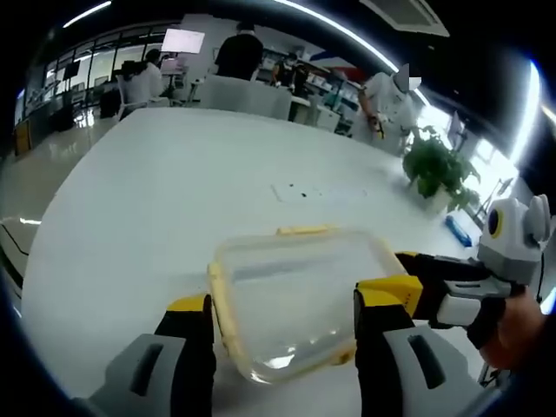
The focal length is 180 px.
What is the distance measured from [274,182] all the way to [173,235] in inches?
8.38

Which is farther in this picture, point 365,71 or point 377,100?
point 365,71

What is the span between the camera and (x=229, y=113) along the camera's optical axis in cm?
69.4

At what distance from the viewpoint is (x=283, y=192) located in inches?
13.04

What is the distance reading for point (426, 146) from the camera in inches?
19.05

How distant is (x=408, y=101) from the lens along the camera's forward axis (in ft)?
3.271

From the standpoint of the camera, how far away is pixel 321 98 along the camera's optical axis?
381.5 centimetres

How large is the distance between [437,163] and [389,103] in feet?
2.978

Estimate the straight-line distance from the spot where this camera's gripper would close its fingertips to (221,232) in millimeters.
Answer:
123

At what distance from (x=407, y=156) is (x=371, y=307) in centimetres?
69.7

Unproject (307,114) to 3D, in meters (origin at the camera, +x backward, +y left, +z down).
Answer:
(-2.811, -0.410, -1.600)

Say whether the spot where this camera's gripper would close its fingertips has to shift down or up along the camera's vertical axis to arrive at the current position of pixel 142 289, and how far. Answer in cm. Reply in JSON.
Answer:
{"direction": "down", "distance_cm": 2.9}

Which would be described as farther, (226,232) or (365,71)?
(365,71)

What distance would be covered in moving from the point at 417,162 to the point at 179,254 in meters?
0.736

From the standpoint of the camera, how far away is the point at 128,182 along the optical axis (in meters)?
0.223

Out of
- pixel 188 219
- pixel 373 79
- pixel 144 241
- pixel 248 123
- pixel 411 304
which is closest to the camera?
pixel 411 304

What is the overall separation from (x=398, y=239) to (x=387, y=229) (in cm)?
3.4

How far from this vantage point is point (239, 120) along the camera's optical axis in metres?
0.632

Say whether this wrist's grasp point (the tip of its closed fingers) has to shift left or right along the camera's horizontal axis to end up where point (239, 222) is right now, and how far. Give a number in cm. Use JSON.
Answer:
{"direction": "left", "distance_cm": 5.7}

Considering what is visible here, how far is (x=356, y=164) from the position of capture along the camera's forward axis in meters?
0.635

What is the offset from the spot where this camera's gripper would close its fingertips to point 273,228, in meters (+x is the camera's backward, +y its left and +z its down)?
(-0.130, 0.012, -0.024)

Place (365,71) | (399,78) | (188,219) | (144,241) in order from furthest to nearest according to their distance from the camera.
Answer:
(365,71)
(399,78)
(188,219)
(144,241)

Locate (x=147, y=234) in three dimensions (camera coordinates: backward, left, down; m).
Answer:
(-0.176, 0.164, 0.031)

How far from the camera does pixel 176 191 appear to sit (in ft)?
0.811

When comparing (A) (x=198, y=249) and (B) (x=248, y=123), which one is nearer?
(A) (x=198, y=249)

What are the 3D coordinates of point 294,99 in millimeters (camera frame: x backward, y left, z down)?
(-2634, -184, -1787)

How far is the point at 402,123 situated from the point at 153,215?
1572 mm
